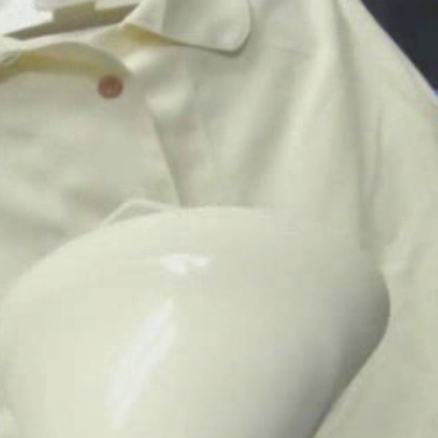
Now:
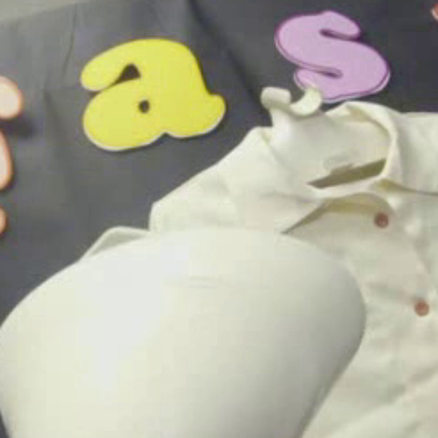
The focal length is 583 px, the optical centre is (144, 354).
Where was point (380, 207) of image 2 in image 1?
[108, 67]
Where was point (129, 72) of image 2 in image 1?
out of view
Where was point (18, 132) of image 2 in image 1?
out of view
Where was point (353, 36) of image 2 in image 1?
out of view
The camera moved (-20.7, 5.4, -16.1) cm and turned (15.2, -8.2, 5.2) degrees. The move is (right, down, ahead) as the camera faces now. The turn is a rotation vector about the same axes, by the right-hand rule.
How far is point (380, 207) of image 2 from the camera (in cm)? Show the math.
In image 1: (108, 67)
Lens distortion: too large to triangulate
Depth by eye ~ 49.0 cm
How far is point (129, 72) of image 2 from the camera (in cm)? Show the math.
In image 1: out of view, so can't triangulate
Depth by eye ~ 82.5 cm
